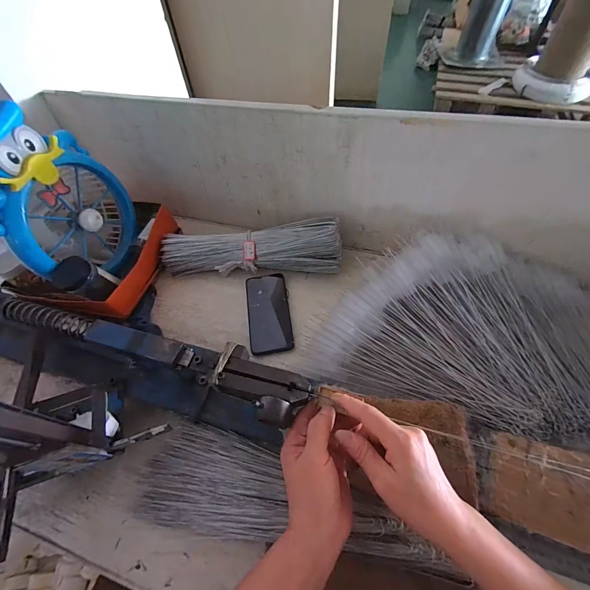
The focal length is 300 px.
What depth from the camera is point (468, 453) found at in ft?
1.21

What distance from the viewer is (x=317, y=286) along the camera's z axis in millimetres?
585

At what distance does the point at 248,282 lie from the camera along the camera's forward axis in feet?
1.94

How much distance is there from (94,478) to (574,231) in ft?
2.63

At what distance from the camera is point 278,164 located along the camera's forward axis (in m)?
0.54

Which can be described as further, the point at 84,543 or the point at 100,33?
the point at 100,33

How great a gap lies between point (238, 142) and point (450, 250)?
0.40m

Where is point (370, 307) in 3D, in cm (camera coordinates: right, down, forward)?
(11.5, 1.9, 46.1)

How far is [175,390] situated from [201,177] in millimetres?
419

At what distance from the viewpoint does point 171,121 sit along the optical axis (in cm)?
52.2

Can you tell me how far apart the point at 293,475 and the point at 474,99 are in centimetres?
231.6

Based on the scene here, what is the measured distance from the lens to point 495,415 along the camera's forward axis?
407 millimetres

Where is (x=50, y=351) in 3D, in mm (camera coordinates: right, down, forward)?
(-378, 87, 464)

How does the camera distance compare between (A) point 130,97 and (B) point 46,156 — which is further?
(A) point 130,97

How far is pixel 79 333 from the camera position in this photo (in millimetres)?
382

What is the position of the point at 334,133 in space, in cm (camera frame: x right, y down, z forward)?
(6.1, -24.8, 46.1)

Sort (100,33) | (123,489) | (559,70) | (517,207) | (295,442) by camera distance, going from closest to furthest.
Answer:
(295,442), (123,489), (517,207), (100,33), (559,70)

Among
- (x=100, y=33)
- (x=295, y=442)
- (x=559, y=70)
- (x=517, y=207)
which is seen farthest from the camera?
(x=559, y=70)

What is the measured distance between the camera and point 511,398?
1.368 ft

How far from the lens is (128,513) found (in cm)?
40.3

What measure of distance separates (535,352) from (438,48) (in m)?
2.50

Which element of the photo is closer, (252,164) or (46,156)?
(46,156)

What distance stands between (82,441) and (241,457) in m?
0.20
